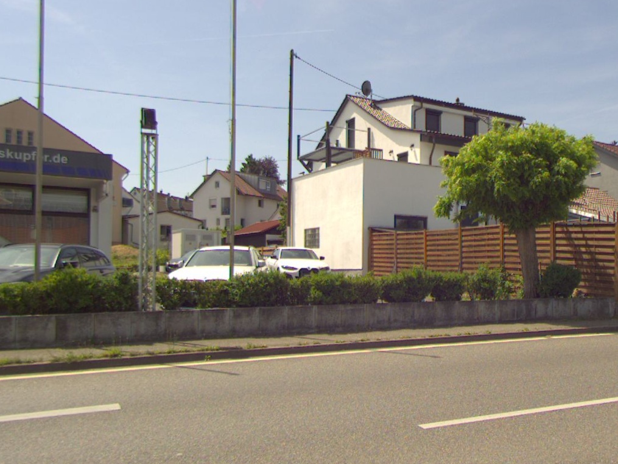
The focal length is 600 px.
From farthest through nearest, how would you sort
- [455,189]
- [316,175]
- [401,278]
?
[316,175]
[455,189]
[401,278]

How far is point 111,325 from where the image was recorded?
370 inches

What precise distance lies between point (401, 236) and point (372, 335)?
1190 cm

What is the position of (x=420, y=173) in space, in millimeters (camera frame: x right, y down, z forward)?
(4709, -2357, 24863)

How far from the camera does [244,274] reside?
1049 centimetres

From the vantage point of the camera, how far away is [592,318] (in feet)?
38.2

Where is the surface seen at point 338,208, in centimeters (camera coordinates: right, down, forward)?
(127, -92, 2512)

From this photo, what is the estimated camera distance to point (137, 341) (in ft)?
30.2

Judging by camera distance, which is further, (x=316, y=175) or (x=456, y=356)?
(x=316, y=175)

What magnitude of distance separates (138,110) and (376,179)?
49.8 feet

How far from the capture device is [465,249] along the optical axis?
18.0 meters

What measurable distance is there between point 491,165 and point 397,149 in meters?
16.9

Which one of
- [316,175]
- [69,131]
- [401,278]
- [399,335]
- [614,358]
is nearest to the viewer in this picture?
[614,358]

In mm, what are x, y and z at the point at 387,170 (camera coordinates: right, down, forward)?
(3208, -2389, 24136)

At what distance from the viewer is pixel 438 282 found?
11759mm

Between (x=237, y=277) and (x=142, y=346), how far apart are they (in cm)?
224

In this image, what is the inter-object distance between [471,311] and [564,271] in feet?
8.39

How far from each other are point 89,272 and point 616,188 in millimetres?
41642

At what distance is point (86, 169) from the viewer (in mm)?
18898

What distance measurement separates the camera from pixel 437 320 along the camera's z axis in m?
11.5

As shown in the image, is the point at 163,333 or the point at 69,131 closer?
the point at 163,333

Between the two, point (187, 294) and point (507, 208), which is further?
point (507, 208)

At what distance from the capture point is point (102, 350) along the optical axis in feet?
26.6
